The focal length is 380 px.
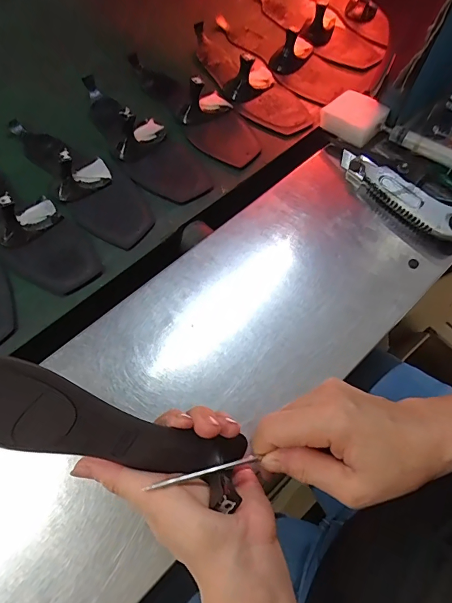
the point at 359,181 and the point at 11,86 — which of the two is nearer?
the point at 359,181

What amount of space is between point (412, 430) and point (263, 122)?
1.368 ft

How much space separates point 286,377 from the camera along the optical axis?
13.57 inches

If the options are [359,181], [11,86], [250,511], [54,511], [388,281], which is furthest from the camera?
[11,86]

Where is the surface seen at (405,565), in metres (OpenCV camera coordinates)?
(0.124, 0.182, 0.265)

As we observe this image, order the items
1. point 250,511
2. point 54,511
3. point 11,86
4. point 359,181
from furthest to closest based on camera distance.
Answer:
point 11,86 → point 359,181 → point 54,511 → point 250,511

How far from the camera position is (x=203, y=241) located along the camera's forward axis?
40.1 centimetres

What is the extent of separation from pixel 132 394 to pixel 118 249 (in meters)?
0.17

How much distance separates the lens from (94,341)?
0.35 metres

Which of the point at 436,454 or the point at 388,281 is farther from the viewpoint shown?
the point at 388,281

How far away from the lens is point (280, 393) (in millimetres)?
338

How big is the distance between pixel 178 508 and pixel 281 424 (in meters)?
0.08

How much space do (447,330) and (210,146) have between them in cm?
106.6

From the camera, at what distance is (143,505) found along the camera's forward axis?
0.23 m

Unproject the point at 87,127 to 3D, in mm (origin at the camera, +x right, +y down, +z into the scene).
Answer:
(-178, -224, 493)

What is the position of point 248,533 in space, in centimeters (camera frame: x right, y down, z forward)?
(1.4, 13.8, 22.9)

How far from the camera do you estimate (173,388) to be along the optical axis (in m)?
0.33

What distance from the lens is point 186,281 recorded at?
382 millimetres

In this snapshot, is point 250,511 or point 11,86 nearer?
point 250,511

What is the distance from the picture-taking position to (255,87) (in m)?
0.52

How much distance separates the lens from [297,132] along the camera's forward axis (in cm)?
49.6

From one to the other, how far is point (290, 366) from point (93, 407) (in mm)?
187

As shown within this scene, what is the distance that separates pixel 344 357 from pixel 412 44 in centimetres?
41.6
